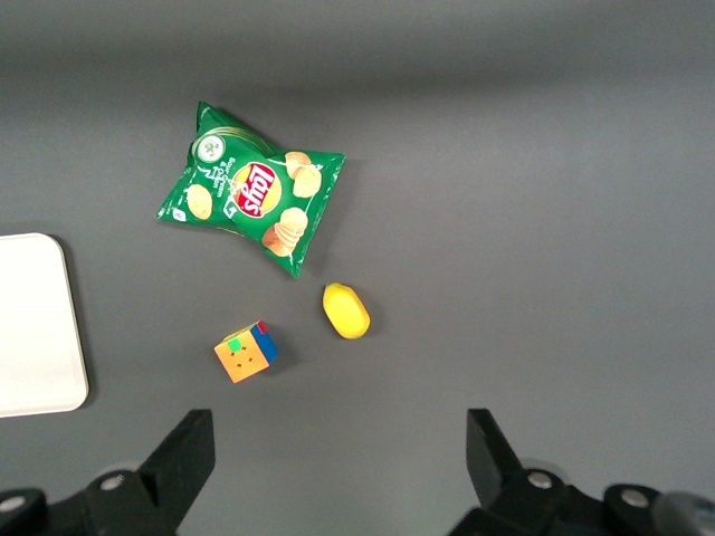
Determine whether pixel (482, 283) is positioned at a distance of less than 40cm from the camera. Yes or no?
No.
